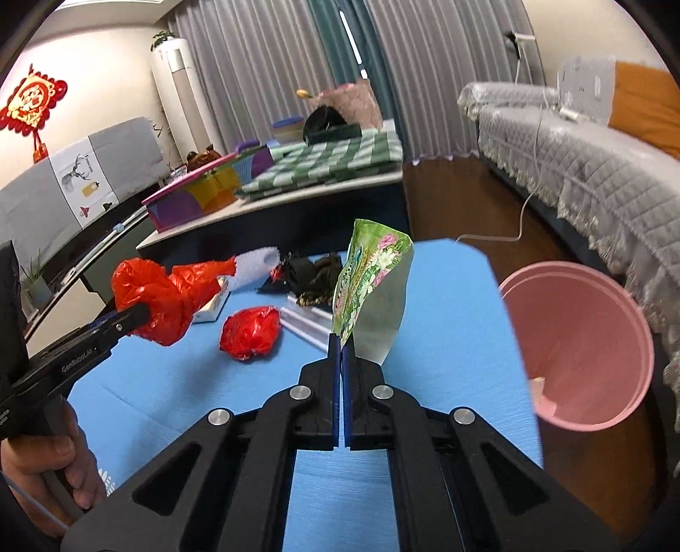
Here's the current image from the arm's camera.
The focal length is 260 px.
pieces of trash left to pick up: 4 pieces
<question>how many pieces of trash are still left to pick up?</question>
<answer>4 pieces</answer>
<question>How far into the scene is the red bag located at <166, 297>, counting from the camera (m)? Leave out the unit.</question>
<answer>0.192</answer>
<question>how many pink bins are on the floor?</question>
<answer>just one</answer>
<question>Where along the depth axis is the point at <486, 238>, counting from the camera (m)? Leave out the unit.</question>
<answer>0.830</answer>
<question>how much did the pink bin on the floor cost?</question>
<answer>i can't tell what the bin cost from a photo.</answer>
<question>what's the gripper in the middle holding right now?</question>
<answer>it's holding a crumpled green wrapper with a floral print between its tips.</answer>
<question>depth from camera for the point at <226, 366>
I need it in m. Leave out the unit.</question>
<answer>0.261</answer>
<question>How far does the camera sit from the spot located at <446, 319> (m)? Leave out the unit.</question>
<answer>0.237</answer>
